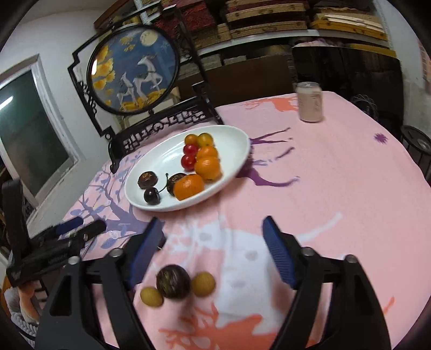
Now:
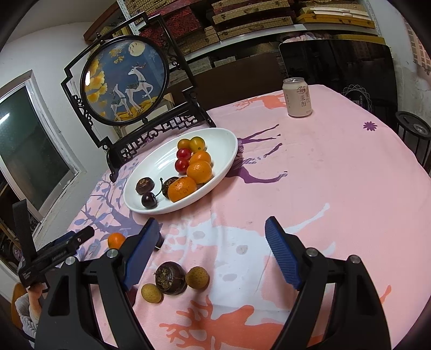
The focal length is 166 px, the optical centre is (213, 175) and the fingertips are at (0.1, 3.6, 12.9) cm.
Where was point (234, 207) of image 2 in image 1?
[244, 210]
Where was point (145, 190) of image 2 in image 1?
[147, 184]
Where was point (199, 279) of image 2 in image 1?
[204, 284]
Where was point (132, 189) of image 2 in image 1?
[134, 183]
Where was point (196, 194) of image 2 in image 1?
[204, 194]
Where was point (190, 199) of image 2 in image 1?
[198, 199]
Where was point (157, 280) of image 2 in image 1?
[158, 283]
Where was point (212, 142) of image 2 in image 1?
[221, 140]
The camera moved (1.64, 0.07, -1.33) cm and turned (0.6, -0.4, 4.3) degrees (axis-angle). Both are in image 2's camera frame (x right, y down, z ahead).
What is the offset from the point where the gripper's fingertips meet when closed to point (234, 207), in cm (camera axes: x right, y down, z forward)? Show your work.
In image 1: (244, 210)
Lens distortion: small
Corrected for the turn = (244, 210) rotated by (-0.6, 0.4, -4.3) degrees = (248, 209)
Disparity in x = 248 - 234 = 14 px
Pixels from centre = 248 - 213 = 35 px
Depth = (focal length * move right - pixels from centre * move ahead) / disparity = (166 * 1.64 - 35 * (-1.33)) / 14 = (272.24 - (-46.55)) / 14 = 318.79 / 14 = 22.8 cm
Right of the camera = (x - centre x) * depth / focal length = (234 - 213) * 22.8 / 166 = 2.9 cm
Down from the camera = (y - centre y) * depth / focal length = (207 - 175) * 22.8 / 166 = 4.4 cm
From the fingertips = (right, down, depth) - fingertips = (2.9, 4.4, 22.8) - (0.1, 3.6, 12.9) = (2.8, 0.8, 9.9) cm
Would closing now pinch that exact spot? no
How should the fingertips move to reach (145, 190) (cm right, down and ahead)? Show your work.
In image 1: (147, 184)
Lens distortion: small
Corrected for the turn = (147, 184) rotated by (-0.6, 0.4, -4.3) degrees = (149, 191)
Disparity in x = 149 - 145 = 4 px, too small to triangulate
Depth ≈ 32.0 cm
Right of the camera ≈ -14.0 cm
Down from the camera ≈ 3.0 cm
From the fingertips = (right, down, depth) - fingertips = (-14.0, 3.0, 32.0) - (0.1, 3.6, 12.9) = (-14.1, -0.6, 19.1) cm
Would closing now pinch that exact spot? no
